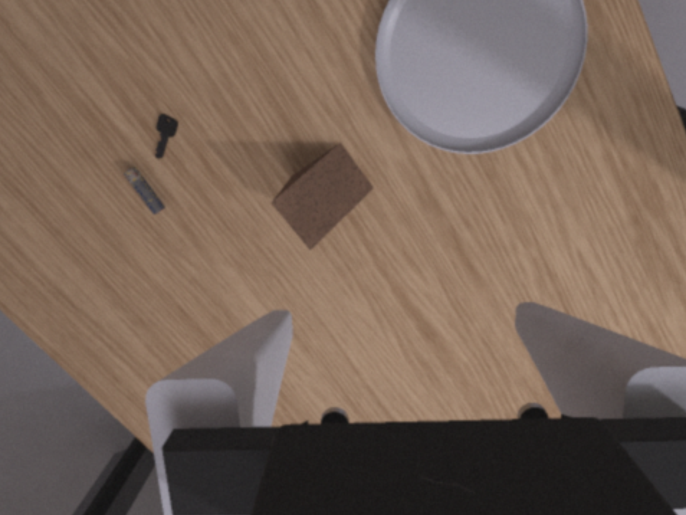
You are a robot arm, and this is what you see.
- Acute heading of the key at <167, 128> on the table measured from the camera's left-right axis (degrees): 64
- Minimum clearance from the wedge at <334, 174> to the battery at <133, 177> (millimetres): 143
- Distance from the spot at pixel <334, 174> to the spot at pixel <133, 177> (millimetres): 207
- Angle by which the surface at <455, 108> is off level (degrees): 0
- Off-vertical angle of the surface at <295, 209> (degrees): 43
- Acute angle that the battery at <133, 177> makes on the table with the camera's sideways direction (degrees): 61
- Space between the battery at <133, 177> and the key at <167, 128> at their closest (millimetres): 25
